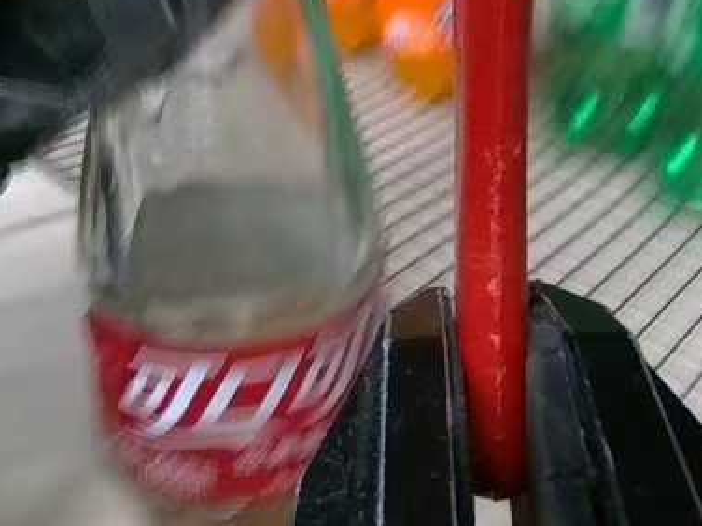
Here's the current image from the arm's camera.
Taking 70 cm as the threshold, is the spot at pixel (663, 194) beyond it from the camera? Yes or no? No.
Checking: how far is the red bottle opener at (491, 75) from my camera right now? 7.1 cm.
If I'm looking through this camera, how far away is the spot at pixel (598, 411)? 6.6 cm.
